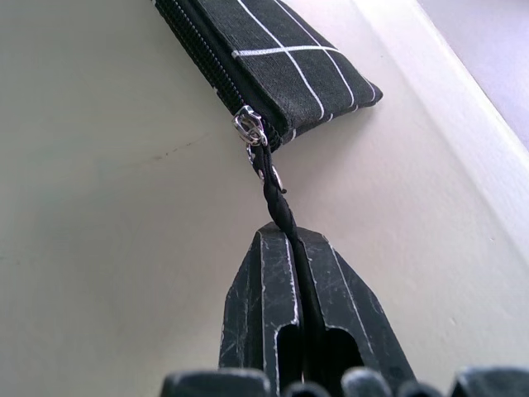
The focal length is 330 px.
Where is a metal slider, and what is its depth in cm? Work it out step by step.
Location: (249, 127)
Opposite edges: (242, 106), (255, 146)
Apparent size = sqrt((255 - 242)**2 + (146 - 106)**2) = 42 px
Real size ~ 1.3 cm
Distance from the camera = focal length * real size / apparent size = 330 * 1.3 / 42 = 10.2 cm
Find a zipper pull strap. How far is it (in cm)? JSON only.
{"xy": [276, 202], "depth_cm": 8.9}
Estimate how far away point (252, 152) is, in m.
0.102
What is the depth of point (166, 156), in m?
0.134
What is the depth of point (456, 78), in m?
0.186
